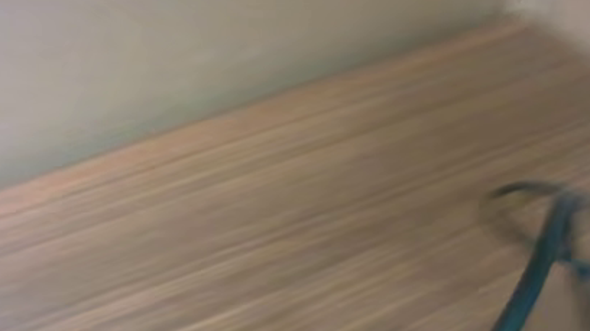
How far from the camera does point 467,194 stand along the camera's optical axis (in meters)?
0.244

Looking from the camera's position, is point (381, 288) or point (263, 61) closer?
point (381, 288)

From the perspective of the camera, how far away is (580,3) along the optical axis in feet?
1.064

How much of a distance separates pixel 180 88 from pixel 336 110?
99mm

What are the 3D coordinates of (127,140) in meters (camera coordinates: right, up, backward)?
(-0.104, 0.015, -0.306)

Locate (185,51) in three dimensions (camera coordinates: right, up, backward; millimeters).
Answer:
(-64, 67, -289)

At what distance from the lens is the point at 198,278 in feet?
0.736

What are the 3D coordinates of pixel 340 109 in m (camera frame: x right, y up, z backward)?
(0.030, 0.036, -0.303)

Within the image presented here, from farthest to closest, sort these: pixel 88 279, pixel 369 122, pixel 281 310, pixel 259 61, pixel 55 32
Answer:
pixel 259 61, pixel 369 122, pixel 55 32, pixel 88 279, pixel 281 310

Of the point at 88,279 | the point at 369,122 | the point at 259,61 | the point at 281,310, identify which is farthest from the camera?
the point at 259,61

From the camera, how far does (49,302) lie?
0.732 feet

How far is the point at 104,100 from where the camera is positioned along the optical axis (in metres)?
0.288

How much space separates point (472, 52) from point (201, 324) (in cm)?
26.1

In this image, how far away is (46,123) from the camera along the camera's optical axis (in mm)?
282

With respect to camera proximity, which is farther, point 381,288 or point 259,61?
point 259,61

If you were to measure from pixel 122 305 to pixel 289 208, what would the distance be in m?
0.092

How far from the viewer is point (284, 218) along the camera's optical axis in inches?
9.61

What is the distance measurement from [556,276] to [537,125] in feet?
0.356

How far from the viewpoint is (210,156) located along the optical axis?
0.924 feet

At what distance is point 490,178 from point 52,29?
243mm

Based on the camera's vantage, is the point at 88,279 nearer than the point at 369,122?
Yes

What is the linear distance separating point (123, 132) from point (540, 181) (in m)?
0.248

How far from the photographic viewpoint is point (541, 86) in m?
0.302
